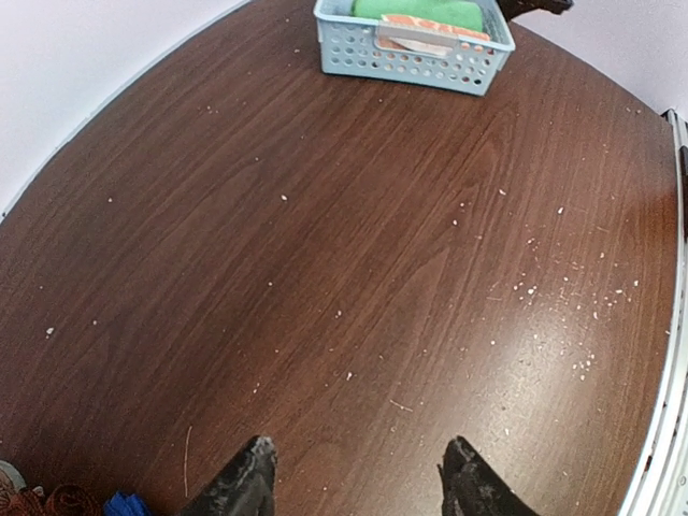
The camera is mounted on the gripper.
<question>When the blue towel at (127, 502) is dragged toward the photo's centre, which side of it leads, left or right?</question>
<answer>right</answer>
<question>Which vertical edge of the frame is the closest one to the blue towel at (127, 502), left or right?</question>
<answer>left</answer>
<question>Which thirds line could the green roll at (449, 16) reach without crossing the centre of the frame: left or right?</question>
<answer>right</answer>
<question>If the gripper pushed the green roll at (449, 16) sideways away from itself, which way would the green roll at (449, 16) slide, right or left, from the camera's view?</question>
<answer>right</answer>
